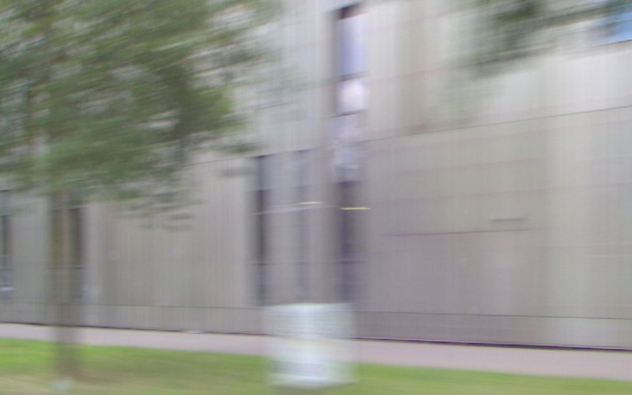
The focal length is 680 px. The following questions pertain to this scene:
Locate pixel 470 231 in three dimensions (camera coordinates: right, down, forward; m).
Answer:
(3.17, 0.64, 13.72)

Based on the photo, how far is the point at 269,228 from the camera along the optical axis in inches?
707

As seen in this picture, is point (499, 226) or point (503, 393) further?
point (499, 226)

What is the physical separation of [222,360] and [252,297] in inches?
203

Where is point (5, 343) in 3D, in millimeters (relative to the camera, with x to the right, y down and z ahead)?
(-7172, 3326, 16671)

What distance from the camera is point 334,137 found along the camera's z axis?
53.4 ft

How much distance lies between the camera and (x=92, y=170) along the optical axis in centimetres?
930

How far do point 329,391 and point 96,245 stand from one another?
14.7 metres

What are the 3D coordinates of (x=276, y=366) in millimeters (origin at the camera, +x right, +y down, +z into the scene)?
(-643, 2675, 11151)

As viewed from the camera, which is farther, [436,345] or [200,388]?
[436,345]

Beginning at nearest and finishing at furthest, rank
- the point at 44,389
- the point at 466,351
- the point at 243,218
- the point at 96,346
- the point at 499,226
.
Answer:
the point at 44,389
the point at 466,351
the point at 499,226
the point at 96,346
the point at 243,218

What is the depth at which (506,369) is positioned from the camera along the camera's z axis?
10.2 meters

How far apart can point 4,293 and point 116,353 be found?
1321 cm

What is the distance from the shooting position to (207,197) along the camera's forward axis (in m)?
18.7

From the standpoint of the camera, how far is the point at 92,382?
999 cm

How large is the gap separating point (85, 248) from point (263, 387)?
586 inches

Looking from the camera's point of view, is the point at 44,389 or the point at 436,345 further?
the point at 436,345

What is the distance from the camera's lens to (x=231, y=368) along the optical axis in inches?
452

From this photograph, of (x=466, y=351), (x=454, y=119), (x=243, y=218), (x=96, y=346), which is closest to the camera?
(x=454, y=119)

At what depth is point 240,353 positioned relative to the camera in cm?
1271

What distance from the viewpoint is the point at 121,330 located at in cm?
1962

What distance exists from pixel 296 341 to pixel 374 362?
372cm

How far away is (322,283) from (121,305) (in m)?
7.56
